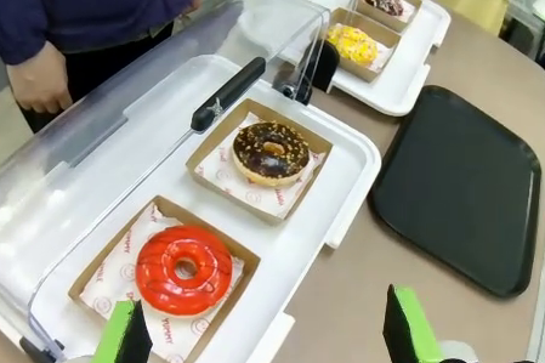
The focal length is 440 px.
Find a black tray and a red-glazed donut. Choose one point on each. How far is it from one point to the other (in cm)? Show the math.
Black tray: at (456, 188), depth ≈ 58.1 cm
Red-glazed donut: at (187, 295), depth ≈ 39.3 cm
Offset across the image ≈ 37.8 cm
Depth offset = 58.1 - 39.3 = 18.8 cm
Straight-line distance = √(offset across the image² + depth offset²) = √(37.8² + 18.8²) = 42.2 cm
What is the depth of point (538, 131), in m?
0.713
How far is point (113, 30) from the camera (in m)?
0.669
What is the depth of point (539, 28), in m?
1.140
